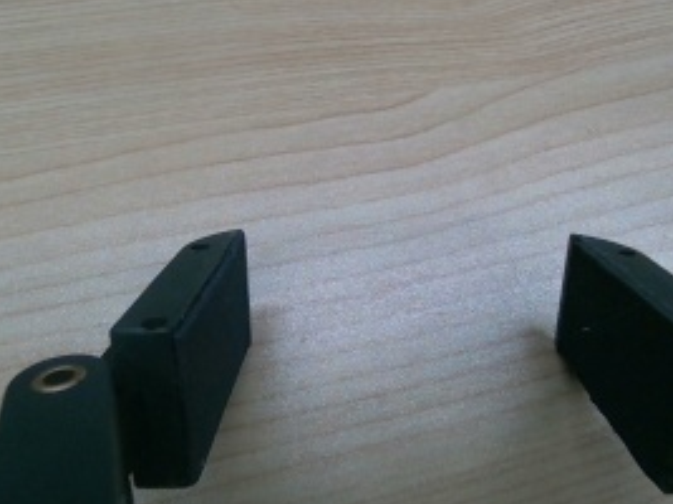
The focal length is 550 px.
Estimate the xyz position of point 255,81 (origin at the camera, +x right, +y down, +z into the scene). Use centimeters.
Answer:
(-2.1, -4.4, 14.3)

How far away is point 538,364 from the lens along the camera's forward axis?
0.105 m

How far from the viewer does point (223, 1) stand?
0.520ft

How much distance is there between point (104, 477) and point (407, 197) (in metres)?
0.089

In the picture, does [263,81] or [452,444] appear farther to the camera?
[263,81]

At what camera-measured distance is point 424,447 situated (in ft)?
0.323

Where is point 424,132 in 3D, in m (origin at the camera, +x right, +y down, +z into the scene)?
(0.022, -0.030, 0.134)

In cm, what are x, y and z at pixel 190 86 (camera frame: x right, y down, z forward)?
(-3.8, -4.3, 14.2)

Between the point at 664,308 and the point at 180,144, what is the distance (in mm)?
108

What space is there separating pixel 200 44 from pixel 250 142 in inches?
1.51

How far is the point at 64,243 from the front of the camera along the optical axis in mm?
121

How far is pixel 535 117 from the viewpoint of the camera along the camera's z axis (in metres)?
0.135

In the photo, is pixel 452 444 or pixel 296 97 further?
pixel 296 97

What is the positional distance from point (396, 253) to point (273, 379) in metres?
0.037

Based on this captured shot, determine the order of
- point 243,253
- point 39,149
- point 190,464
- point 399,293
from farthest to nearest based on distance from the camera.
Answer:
point 39,149 → point 399,293 → point 243,253 → point 190,464

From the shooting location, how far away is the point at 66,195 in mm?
127

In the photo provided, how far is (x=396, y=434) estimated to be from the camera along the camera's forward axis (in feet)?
0.328

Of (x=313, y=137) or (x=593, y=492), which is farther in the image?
(x=313, y=137)

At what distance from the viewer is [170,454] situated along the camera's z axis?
7.0 cm

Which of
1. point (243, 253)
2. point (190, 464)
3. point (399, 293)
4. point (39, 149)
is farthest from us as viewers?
point (39, 149)

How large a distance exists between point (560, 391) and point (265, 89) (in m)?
0.099

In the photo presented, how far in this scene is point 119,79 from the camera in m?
0.144
